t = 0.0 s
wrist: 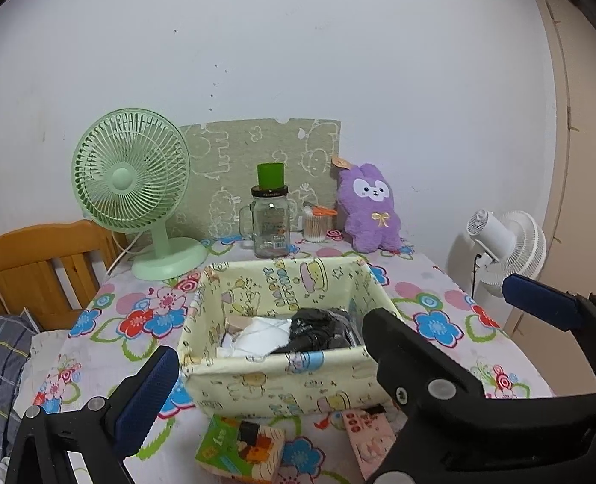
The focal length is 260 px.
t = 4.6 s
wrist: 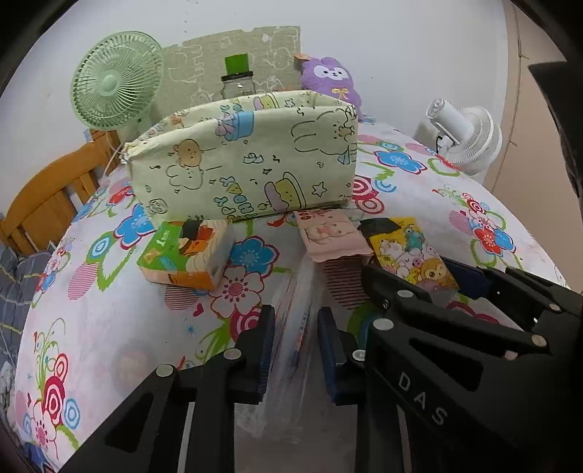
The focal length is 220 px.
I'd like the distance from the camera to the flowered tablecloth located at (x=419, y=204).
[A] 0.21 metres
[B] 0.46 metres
A
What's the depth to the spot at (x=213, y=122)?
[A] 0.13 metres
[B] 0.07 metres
A
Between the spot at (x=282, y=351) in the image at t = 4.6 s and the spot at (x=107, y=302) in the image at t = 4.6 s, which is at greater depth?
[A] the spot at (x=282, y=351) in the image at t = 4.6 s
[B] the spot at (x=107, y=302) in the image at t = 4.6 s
B
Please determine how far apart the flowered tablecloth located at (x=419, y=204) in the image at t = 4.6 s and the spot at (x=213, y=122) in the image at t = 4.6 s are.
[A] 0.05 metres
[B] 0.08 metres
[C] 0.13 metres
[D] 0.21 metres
D
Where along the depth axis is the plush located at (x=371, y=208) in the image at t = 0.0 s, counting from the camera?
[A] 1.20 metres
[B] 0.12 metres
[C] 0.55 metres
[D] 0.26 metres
C
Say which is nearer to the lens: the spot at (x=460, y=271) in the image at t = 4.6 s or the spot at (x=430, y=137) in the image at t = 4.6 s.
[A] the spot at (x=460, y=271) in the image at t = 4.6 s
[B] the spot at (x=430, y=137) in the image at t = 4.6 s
A
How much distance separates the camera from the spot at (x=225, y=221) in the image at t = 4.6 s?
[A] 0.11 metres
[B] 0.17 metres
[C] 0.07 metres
B
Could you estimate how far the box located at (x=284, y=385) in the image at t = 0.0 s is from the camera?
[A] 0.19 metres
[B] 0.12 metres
A
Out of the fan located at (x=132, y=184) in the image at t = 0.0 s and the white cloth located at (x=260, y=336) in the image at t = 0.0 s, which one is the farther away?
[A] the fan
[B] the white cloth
A
